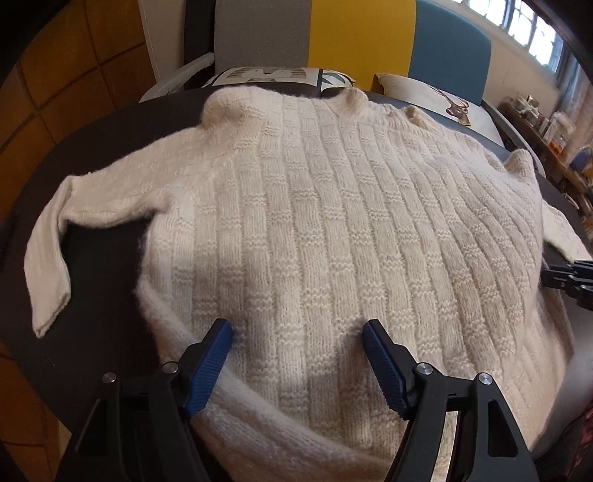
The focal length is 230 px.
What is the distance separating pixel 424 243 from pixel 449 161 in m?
0.145

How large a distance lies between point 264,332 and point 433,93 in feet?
2.745

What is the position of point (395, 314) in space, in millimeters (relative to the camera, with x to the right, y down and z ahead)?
(57, 32, 120)

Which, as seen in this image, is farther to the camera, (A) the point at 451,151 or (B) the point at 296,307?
(A) the point at 451,151

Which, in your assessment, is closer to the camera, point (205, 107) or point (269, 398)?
point (269, 398)

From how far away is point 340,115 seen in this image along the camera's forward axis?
21.9 centimetres

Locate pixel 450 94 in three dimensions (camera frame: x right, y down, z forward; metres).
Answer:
(0.548, -0.589, 0.508)

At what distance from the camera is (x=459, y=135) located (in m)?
0.236

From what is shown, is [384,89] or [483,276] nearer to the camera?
[483,276]

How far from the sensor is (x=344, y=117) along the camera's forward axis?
0.712 feet

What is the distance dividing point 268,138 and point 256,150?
0.021m

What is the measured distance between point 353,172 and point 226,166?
10.6 cm

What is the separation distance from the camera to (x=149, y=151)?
0.648 ft

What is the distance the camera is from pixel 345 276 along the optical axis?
0.132m

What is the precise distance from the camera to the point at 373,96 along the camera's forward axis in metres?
0.293

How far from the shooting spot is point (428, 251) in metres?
0.140

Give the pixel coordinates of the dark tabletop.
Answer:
(103, 333)

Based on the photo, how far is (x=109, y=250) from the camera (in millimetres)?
157
